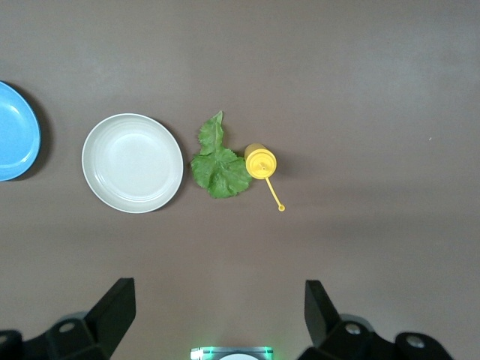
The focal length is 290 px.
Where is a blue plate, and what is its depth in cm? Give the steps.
Location: (15, 131)
Endpoints: (20, 94), (20, 175)
Span in the image = 175 - 94 = 81 px
Physical span ≈ 15.5 cm
Distance = focal length * physical span / span in the image = 290 * 15.5 / 81 = 55.5 cm
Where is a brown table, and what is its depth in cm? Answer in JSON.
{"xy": [359, 90], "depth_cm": 56.1}
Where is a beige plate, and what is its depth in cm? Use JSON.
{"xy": [133, 163], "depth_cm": 58.6}
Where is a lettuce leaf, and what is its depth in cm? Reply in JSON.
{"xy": [217, 161], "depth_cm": 57.6}
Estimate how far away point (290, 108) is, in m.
0.569
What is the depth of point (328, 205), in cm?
61.1
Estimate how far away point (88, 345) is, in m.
0.096
